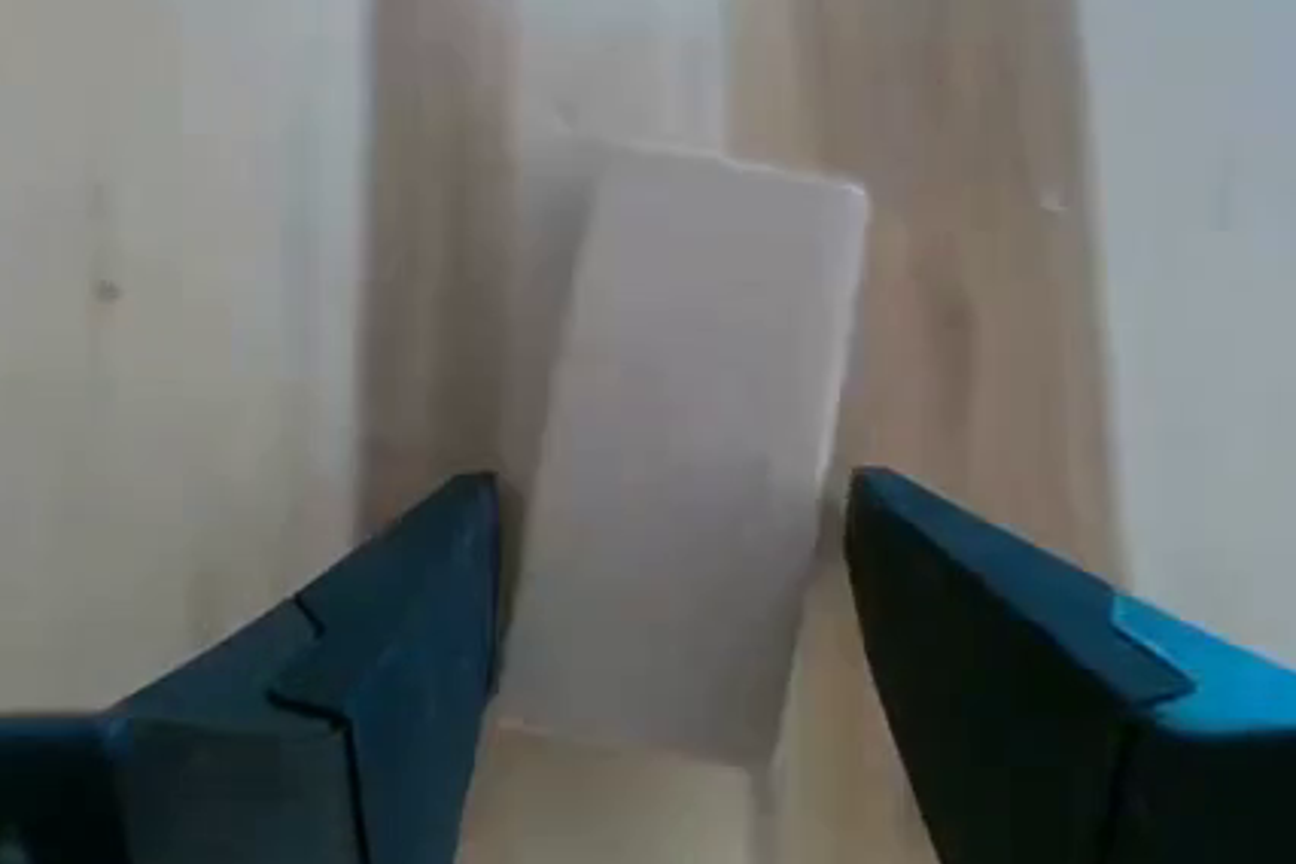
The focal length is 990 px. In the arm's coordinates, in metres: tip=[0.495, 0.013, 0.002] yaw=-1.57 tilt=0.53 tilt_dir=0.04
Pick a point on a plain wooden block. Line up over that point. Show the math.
Plain wooden block: pixel (686, 451)
Spot straight below the gripper: (690, 511)
Gap right in the picture ≈ -0.001 m
Gap up in the picture ≈ 0.007 m
Picture right, in the arm's axes = (cos(yaw), sin(yaw)) = (cos(-1.57), sin(-1.57)) = (0.001, -1.000)
Picture up, in the arm's axes = (-sin(yaw), cos(yaw)) = (1.000, 0.001)
Move = gap right · picture right + gap up · picture up = -0.001 · (0.001, -1.000) + 0.007 · (1.000, 0.001) = (0.007, 0.001) m
New position = tip + move = (0.495, 0.013) + (0.007, 0.001) = (0.502, 0.014) m
Length of the move = √(0.007² + 0.001²) = 0.007 m
Lined up before moving (within 0.02 m)? 0.007 < 0.02, so yes
